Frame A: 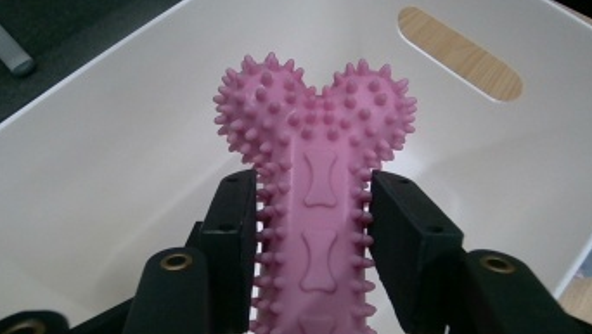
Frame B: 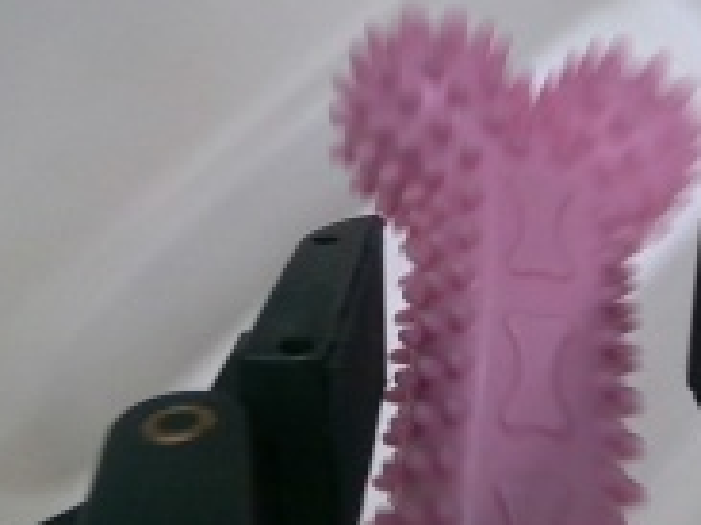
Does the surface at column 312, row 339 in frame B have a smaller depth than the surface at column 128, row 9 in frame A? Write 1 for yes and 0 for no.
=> 1
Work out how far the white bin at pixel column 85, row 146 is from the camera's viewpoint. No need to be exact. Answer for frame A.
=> 17 cm
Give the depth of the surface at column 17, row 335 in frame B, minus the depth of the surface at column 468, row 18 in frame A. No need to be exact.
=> 3 cm
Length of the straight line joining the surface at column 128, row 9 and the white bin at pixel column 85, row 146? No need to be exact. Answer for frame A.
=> 129 cm
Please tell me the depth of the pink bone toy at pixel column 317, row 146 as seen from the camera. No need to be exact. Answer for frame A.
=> 9 cm
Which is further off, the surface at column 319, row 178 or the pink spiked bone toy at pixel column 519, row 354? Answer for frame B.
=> The surface at column 319, row 178
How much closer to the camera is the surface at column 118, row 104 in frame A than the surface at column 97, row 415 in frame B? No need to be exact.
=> 6 cm
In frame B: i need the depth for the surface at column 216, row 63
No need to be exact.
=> 22 cm
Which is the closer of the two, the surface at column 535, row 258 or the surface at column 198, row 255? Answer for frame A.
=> The surface at column 198, row 255
